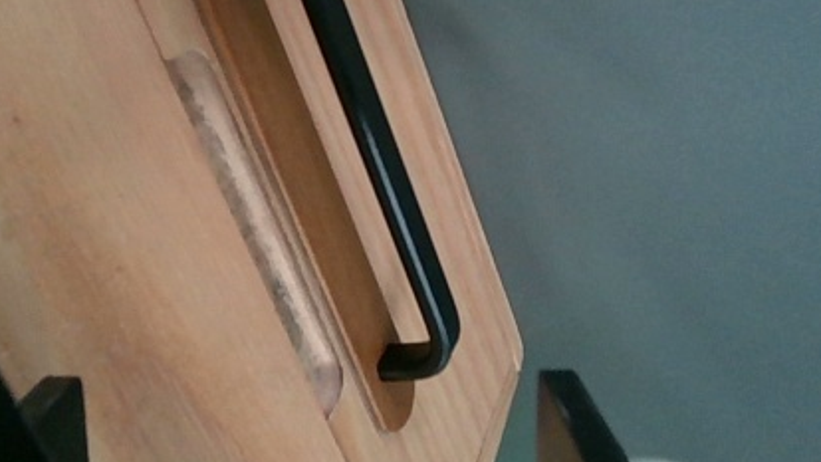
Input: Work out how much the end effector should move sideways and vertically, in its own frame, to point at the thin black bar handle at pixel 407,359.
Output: Right: 1.1 inches, down: 1.7 inches
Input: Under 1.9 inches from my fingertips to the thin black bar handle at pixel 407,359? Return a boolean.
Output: False
